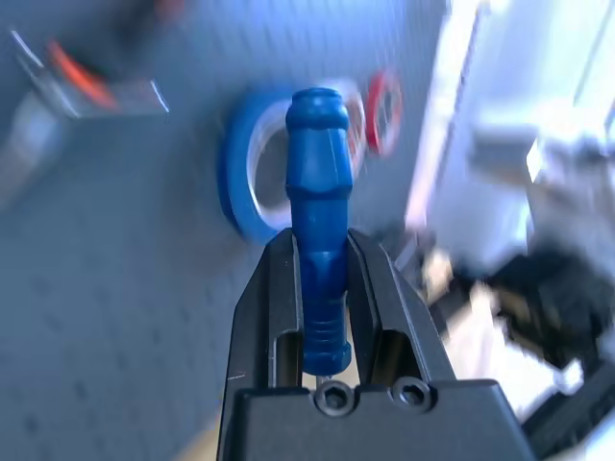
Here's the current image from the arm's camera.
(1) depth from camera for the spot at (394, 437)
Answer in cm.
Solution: I'd say 5.5 centimetres.
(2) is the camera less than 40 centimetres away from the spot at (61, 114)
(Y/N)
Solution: Y
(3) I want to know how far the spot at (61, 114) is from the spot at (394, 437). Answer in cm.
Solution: Just about 16.7 centimetres.
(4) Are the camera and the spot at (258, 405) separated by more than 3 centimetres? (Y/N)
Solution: Y
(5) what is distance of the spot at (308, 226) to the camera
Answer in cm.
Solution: Maybe 12.0 centimetres.
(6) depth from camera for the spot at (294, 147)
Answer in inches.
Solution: I'd estimate 4.6 inches.
